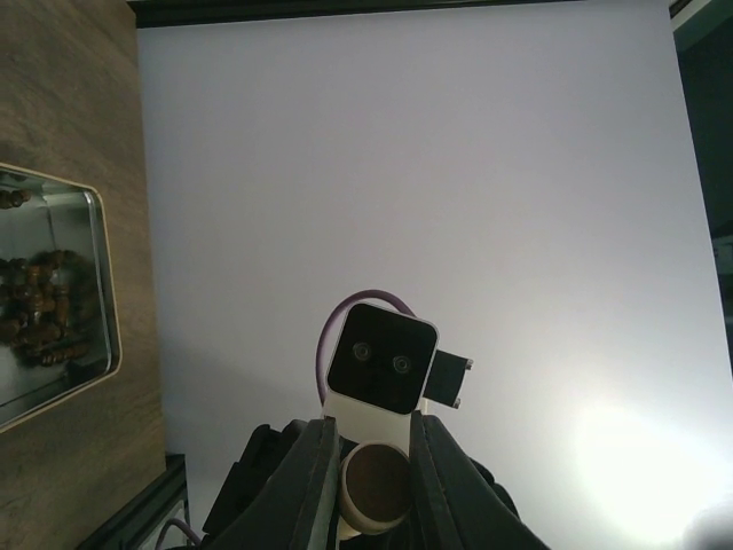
Ranking point [14, 211] and point [444, 324] by depth, the farther comes out as point [444, 324].
Point [491, 65] is at a depth of 78.8 centimetres.
The distance between the lens and point [221, 80] is 76.1 centimetres.
Comparing point [84, 84] with point [194, 495], the object at greater depth is point [194, 495].
Relative to the camera, point [527, 409] sits at a depth of 75.3 centimetres.
